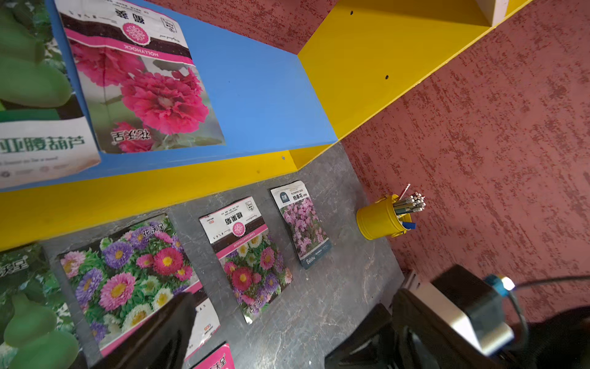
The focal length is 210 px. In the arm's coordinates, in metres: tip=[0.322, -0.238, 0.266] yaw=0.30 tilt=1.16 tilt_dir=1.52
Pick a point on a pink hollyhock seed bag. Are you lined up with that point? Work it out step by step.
Pink hollyhock seed bag: pixel (143, 90)
Going straight down, the gripper lands at: (168, 316)
Error right in the picture ≈ -0.103 m
Error up in the picture ≈ 0.171 m
Picture right, in the arm's axes = (cos(yaw), sin(yaw)) = (cos(0.30), sin(0.30)) = (0.955, 0.296)
Picture up, in the arm's axes = (-sin(yaw), cos(yaw)) = (-0.296, 0.955)
Move = error right · picture right + error up · picture up = -0.103 · (0.955, 0.296) + 0.171 · (-0.296, 0.955) = (-0.149, 0.133) m
New position = tip + move = (0.322, -0.238) + (-0.149, 0.133) = (0.173, -0.105) m
Distance to move = √((-0.149)² + 0.133²) = 0.200 m
Lined up (within 0.02 m)? 0.200 ≥ 0.02, so no
